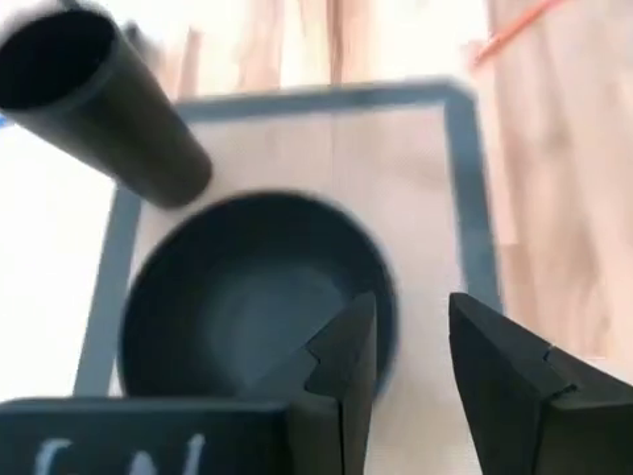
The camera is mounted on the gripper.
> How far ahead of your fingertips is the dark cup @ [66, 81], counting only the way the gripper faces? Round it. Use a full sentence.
Along the gripper's pointing direction, the dark cup @ [66, 81] lies ahead of the fingertips by 7 in.
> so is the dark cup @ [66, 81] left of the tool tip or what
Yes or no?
Yes.
